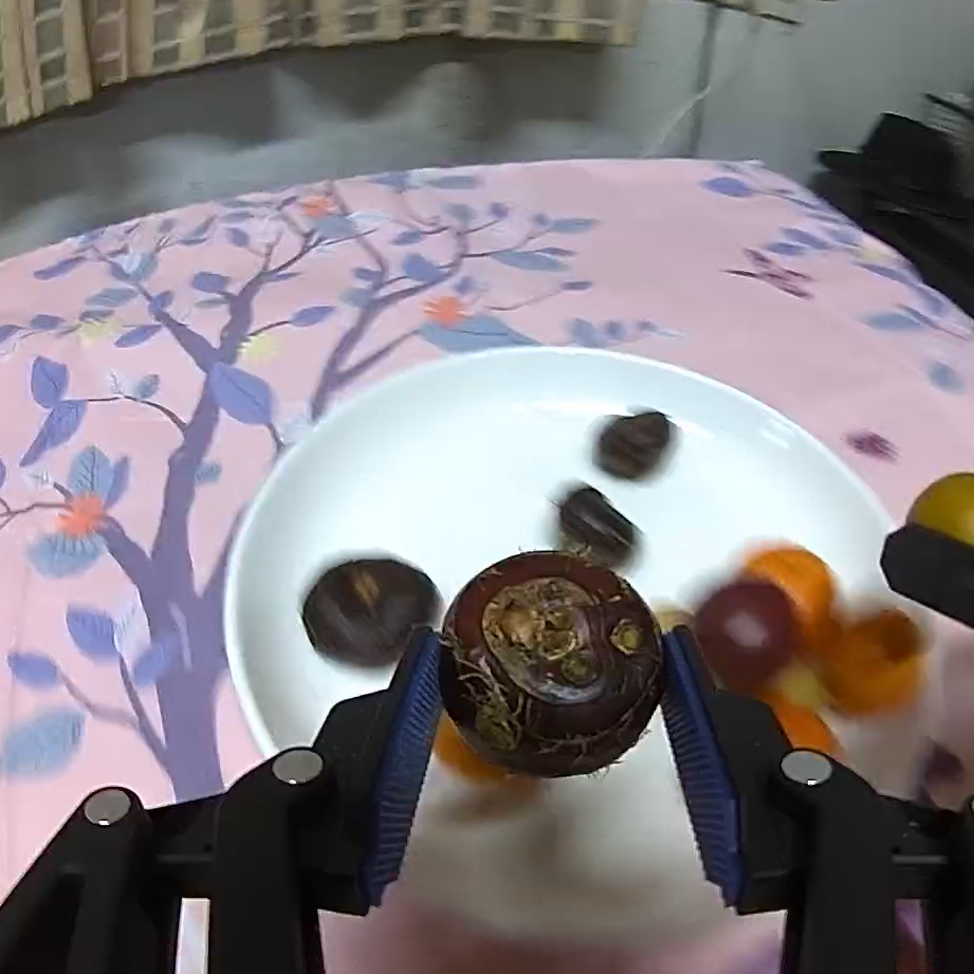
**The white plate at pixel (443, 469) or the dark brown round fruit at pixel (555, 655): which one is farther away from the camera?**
the white plate

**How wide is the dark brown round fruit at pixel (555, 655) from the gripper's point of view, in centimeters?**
3.8 centimeters

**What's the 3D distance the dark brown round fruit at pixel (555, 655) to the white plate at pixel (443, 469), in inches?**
7.0 inches

